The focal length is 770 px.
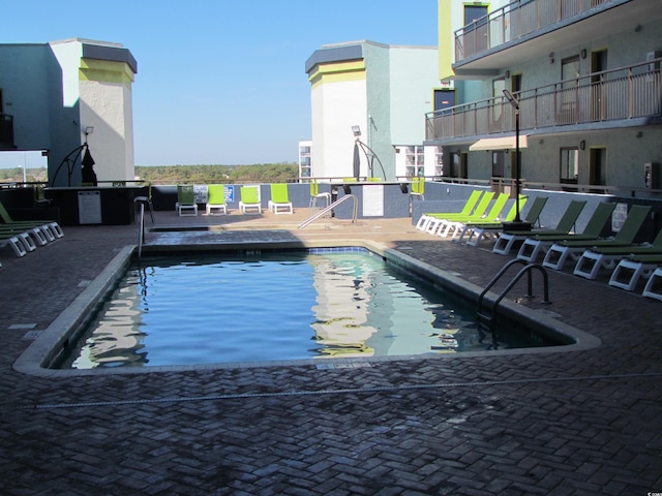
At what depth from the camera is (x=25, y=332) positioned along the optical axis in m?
8.08

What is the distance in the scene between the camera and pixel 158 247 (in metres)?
16.8

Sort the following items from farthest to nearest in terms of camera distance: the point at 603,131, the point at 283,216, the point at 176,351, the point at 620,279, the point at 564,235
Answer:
the point at 283,216, the point at 603,131, the point at 564,235, the point at 620,279, the point at 176,351

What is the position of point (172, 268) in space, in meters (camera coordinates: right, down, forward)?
(-3.17, 0.40, 15.33)

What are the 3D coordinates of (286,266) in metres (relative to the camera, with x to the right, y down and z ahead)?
(-0.90, 0.36, 15.44)

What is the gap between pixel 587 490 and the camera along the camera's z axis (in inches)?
159

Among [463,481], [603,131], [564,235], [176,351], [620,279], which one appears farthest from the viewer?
[603,131]

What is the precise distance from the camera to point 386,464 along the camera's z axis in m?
4.48

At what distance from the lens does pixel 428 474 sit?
4297mm

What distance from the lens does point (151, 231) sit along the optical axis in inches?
808

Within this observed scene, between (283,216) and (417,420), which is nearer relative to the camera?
(417,420)

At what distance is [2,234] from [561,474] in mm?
13650

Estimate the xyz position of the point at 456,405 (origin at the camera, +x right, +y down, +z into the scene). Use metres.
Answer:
(0.91, 1.14, 5.55)

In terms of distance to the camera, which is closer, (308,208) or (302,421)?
(302,421)

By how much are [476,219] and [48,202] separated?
1240 cm

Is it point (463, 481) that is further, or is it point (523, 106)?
point (523, 106)

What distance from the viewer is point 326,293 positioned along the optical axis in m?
12.2

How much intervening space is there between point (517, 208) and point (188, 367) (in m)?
10.2

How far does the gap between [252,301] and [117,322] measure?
2.21 meters

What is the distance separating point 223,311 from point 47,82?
24687 mm

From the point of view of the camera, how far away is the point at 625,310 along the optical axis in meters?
8.99

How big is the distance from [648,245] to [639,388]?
22.3 feet

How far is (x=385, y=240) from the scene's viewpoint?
17547mm
